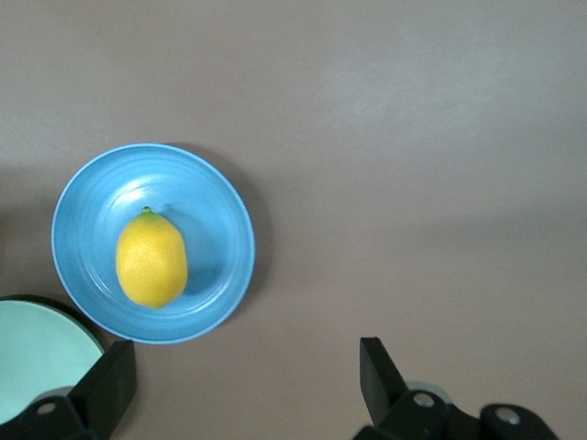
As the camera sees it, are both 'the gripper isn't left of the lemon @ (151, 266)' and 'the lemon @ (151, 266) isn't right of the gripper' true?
Yes
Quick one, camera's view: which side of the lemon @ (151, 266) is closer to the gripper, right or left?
Right
